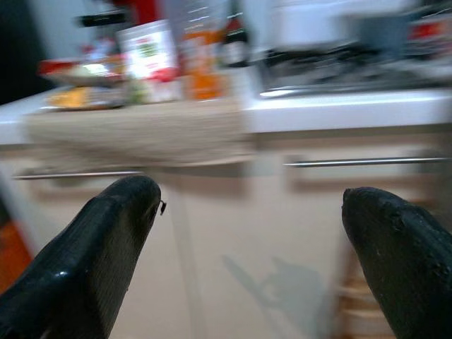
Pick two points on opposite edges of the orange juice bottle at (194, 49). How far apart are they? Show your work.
Real size ≈ 4.0 cm
Edges: (185, 50), (212, 48)
Size in pixels = √((212 - 185)² + (50 - 48)²) = 27 px
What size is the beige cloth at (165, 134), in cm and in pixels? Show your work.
Real size ≈ 32.7 cm
Edges: (37, 145), (246, 128)
Size in pixels = √((246 - 37)² + (145 - 128)²) = 210 px
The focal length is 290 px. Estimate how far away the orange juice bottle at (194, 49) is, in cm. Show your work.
Depth = focal length × real size / size in pixels = 290 × 4.0 / 27 = 43.0 cm
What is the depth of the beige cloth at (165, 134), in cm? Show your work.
Depth = focal length × real size / size in pixels = 290 × 32.7 / 210 = 45.2 cm
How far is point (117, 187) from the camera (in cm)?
8.4
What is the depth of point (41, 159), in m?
0.46
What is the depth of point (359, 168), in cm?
44.6
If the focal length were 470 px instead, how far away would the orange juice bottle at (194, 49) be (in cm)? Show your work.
Depth = focal length × real size / size in pixels = 470 × 4.0 / 27 = 69.6 cm
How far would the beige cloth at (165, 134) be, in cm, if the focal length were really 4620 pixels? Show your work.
Depth = focal length × real size / size in pixels = 4620 × 32.7 / 210 = 719.4 cm
